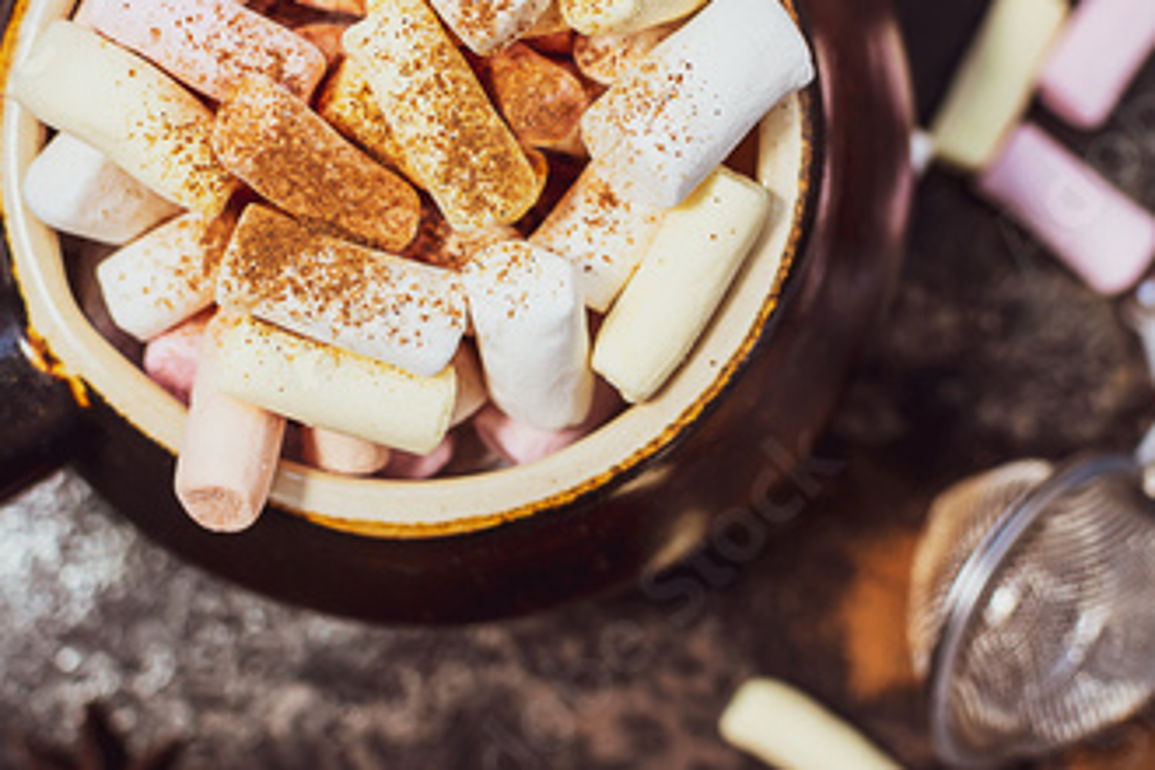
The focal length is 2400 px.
(1) how big is the marshmallow at (323, 383) lengthwise
Solution: about 1 in
